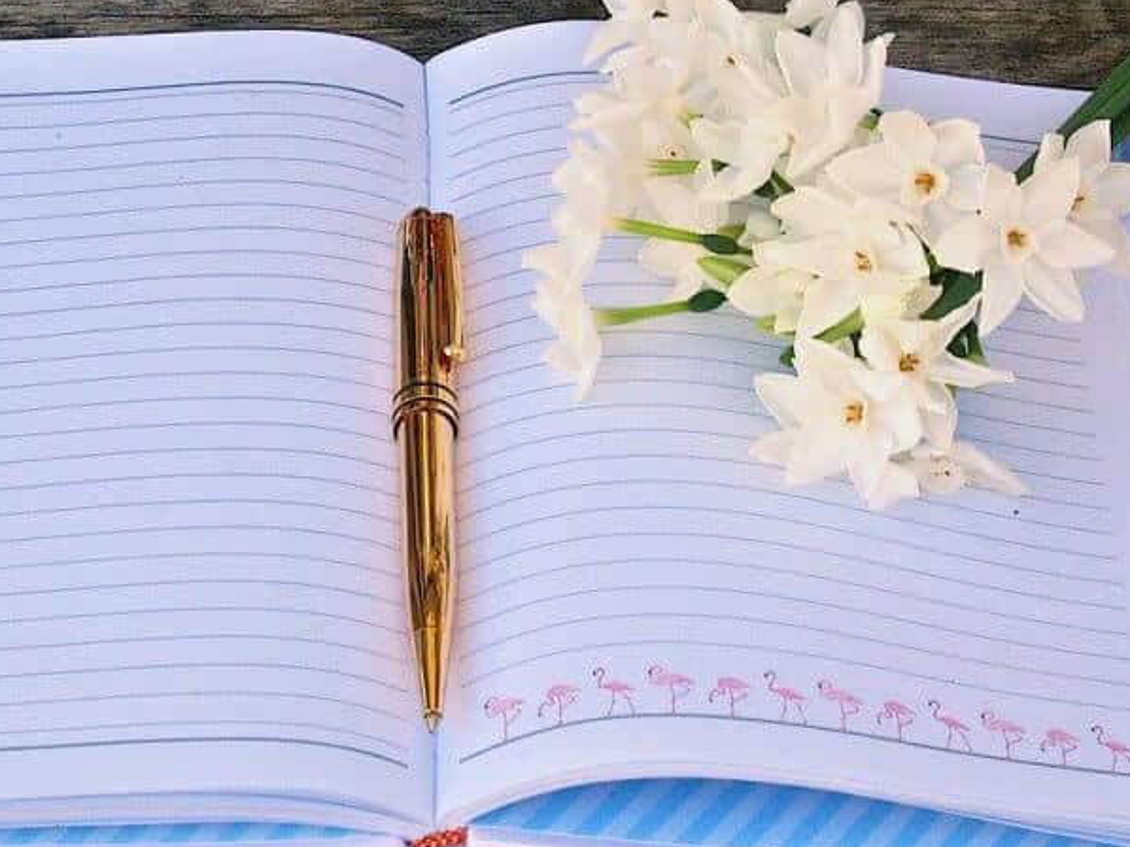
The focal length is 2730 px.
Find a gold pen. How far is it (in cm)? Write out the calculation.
Location: (428, 435)
Edges: (424, 207), (431, 726)
Size in the image = sqrt((431 - 424)^2 + (726 - 207)^2) = 519 px
Actual size ≈ 10.0 cm
Depth = focal length * actual size / size in the image = 2730 * 10.0 / 519 = 52.6 cm
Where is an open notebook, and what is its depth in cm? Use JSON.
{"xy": [201, 511], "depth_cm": 51.8}
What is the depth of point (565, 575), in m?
0.51
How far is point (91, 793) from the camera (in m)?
0.49
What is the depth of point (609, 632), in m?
0.51
